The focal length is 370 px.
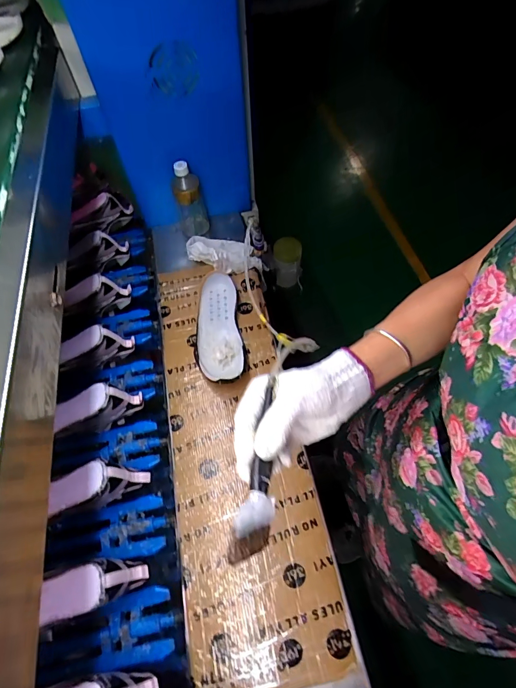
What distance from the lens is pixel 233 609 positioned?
1.745ft

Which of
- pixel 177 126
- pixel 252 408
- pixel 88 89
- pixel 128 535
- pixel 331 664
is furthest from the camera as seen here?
pixel 177 126

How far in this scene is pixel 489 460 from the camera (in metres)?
0.251

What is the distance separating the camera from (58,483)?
0.614 meters

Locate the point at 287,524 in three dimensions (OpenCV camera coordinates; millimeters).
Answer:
(47, 285, 584)

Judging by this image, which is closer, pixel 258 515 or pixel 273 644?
pixel 258 515

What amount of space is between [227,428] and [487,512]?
46.5cm

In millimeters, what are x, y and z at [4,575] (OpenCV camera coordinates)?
(-382, 350, 559)

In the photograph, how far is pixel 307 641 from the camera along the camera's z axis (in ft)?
1.669

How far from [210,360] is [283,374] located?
0.367 m

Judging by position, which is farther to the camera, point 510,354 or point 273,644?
point 273,644

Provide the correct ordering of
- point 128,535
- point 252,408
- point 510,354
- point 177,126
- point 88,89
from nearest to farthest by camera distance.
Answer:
1. point 510,354
2. point 252,408
3. point 128,535
4. point 88,89
5. point 177,126

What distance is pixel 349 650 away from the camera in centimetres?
50.3

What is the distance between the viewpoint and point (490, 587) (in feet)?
1.146

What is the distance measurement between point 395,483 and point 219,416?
1.107ft

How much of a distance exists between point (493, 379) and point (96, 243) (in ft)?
2.705

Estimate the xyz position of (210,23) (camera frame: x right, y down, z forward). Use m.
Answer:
(-0.078, -0.526, 0.607)

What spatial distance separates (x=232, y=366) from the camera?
2.322 ft

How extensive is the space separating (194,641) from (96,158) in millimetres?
903

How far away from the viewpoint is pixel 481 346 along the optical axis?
0.888ft

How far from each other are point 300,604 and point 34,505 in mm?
455

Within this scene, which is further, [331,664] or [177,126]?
[177,126]

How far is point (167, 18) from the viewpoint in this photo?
0.511 meters
